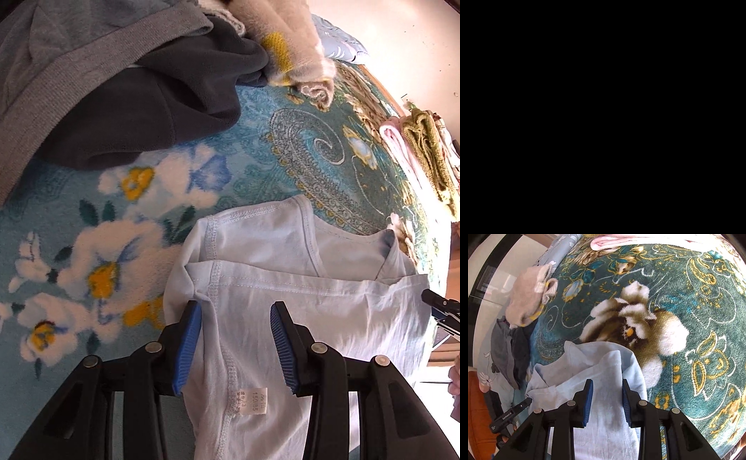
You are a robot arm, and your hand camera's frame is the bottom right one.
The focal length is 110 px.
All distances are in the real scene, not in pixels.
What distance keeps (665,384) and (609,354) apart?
7.5 centimetres

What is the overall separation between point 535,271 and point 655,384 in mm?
519

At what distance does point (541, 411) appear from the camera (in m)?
0.06

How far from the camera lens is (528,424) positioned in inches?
1.84

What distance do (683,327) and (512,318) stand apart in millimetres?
464

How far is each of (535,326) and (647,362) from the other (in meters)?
0.38

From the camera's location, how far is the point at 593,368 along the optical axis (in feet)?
0.47

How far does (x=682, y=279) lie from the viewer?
114 millimetres

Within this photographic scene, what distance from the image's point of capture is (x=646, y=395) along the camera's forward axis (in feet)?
0.38

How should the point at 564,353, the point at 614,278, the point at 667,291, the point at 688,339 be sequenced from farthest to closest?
1. the point at 564,353
2. the point at 614,278
3. the point at 667,291
4. the point at 688,339

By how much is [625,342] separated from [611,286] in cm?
11.2

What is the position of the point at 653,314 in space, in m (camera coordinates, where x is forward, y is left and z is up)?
(0.134, -0.062, 0.044)

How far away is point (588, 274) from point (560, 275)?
17.8cm

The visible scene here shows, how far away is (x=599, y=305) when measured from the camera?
0.618ft

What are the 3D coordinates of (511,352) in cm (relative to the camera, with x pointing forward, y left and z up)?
(30.5, 36.0, -1.2)

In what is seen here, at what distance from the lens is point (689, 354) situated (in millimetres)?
102

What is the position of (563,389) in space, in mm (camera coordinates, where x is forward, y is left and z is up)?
(176, 78, -74)

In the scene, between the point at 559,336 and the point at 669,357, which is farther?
the point at 559,336

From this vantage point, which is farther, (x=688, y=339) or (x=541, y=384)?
(x=541, y=384)

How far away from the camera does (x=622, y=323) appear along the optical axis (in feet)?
0.51

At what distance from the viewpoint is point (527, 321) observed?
0.30m

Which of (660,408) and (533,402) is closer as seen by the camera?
(660,408)

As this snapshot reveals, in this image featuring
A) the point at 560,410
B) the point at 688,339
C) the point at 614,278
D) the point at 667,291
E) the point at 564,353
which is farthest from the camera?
the point at 564,353
